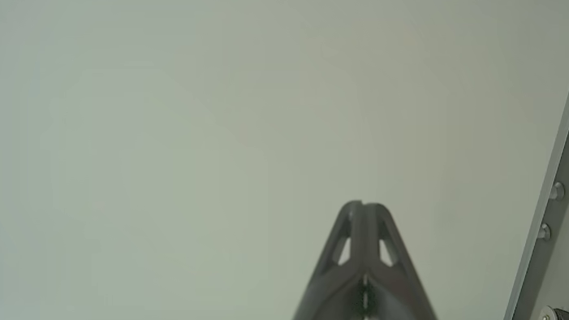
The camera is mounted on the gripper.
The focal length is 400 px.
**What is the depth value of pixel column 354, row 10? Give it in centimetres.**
Around 57.8 cm

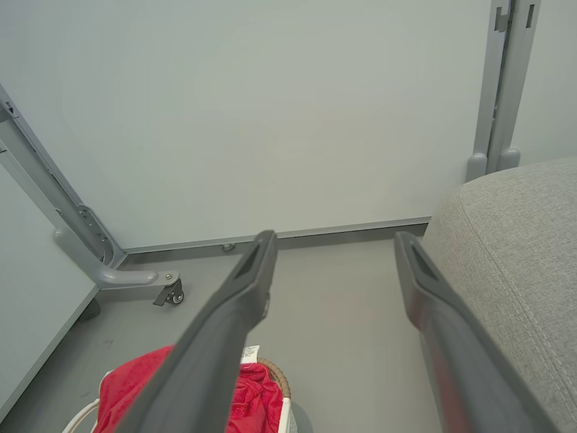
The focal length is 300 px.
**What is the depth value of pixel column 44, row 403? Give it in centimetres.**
Around 64.6 cm

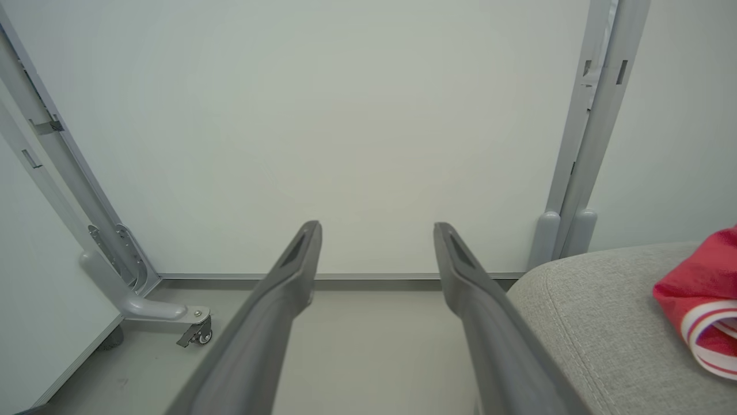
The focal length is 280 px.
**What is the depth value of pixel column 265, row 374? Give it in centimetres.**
Around 6.4 cm

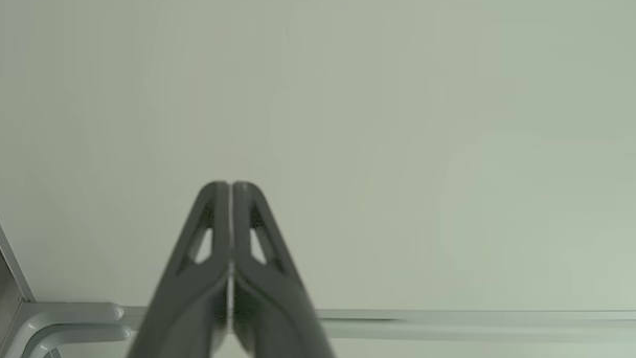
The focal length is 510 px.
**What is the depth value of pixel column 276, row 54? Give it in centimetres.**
Around 58.1 cm

